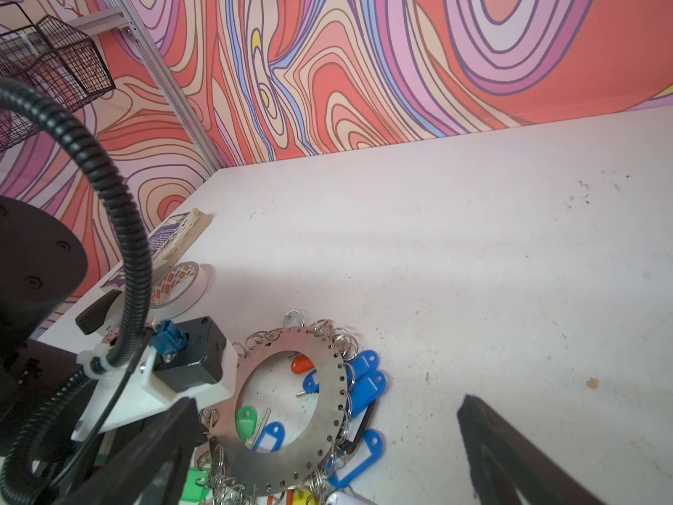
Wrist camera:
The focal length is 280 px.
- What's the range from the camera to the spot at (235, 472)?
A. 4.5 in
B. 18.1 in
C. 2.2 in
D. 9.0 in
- D. 9.0 in
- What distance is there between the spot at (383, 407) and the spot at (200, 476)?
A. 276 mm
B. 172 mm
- B. 172 mm
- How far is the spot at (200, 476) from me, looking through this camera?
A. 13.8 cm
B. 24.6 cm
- B. 24.6 cm
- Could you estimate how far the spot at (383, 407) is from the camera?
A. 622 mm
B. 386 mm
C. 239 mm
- C. 239 mm
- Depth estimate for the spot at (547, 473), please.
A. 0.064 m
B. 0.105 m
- A. 0.064 m
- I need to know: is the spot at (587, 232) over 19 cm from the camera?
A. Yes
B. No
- A. Yes
